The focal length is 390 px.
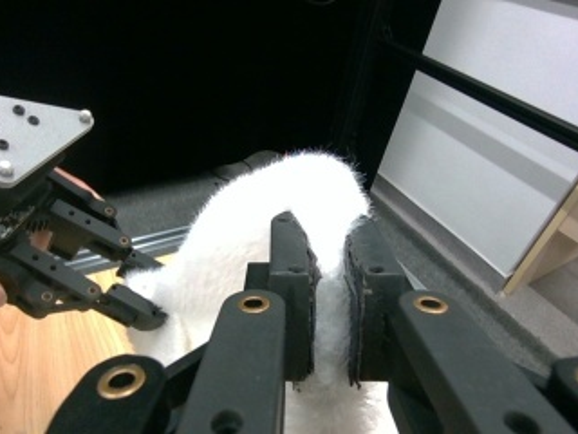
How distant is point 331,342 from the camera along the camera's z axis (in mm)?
88

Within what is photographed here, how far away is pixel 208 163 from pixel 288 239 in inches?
63.77

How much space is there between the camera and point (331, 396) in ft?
0.295

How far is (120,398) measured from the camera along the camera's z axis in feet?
0.167

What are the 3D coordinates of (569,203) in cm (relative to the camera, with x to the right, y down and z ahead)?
(85.2, -4.1, 118.6)

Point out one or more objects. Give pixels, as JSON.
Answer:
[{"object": "beanie", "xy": [266, 226]}]

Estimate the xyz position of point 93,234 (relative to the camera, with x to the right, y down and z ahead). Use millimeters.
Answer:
(-116, 10, 231)

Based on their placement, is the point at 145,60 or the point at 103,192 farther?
the point at 103,192

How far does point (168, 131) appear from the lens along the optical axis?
1.453 meters

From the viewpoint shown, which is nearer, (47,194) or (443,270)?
(47,194)

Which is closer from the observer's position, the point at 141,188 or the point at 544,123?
the point at 544,123

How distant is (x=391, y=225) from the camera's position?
1.725 m

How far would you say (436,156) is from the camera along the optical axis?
153.5cm

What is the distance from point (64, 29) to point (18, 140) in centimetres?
113.0

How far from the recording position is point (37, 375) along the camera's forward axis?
1.321 ft

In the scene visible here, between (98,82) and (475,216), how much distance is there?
1372 millimetres

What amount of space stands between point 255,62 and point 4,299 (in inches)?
54.25

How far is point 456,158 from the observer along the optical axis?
57.65 inches
